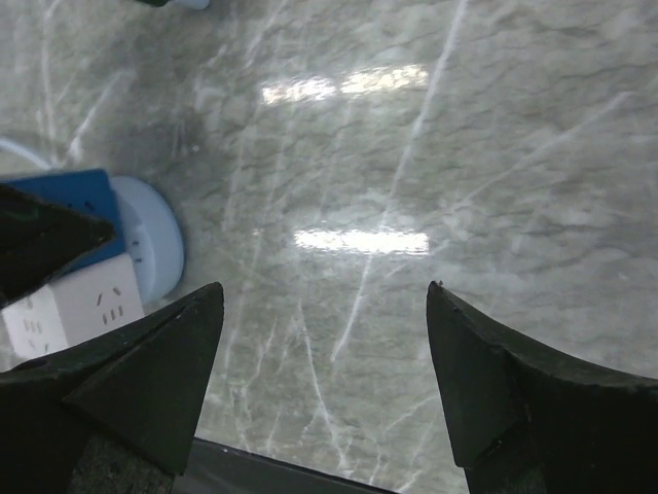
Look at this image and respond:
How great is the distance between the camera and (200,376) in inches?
4.98

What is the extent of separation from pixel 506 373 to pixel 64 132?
36.8cm

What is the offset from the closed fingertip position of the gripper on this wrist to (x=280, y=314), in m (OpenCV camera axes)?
(-0.035, 0.031, 0.139)

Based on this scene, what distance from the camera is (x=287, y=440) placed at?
1.057ft

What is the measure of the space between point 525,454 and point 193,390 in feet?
0.301

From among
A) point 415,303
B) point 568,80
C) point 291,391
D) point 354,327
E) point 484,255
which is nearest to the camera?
point 568,80

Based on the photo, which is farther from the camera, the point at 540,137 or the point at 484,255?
the point at 484,255

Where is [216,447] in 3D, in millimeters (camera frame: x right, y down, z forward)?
(-107, 180, 357)

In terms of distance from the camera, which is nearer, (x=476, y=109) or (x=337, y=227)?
(x=476, y=109)

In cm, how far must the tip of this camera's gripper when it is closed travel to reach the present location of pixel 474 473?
7.5

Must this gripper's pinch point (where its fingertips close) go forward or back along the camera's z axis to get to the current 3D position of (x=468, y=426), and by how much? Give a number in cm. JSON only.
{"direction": "back", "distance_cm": 4.9}

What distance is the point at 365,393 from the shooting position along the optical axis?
0.918 feet

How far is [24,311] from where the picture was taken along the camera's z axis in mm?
252

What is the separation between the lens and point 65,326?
9.53 inches

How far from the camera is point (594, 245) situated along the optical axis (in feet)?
0.658

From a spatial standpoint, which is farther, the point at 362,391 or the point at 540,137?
the point at 362,391

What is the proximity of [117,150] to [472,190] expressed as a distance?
25.8cm

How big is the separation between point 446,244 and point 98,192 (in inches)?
8.82

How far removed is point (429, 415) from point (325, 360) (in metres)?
0.078

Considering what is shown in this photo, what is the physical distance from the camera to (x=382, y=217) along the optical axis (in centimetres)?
23.9

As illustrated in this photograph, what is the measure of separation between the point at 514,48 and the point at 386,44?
0.209 feet

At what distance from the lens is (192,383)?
119 mm

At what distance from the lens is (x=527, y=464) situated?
0.228 ft

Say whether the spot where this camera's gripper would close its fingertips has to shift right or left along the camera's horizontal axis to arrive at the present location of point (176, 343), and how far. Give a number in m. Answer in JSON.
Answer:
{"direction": "left", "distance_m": 0.038}

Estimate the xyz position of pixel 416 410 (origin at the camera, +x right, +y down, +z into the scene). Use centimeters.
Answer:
(5.3, 11.0, 26.8)

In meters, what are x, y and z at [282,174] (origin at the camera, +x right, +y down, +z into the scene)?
(-0.035, -0.045, 0.256)

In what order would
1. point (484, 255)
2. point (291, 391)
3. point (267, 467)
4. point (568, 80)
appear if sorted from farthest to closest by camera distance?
point (267, 467), point (291, 391), point (484, 255), point (568, 80)
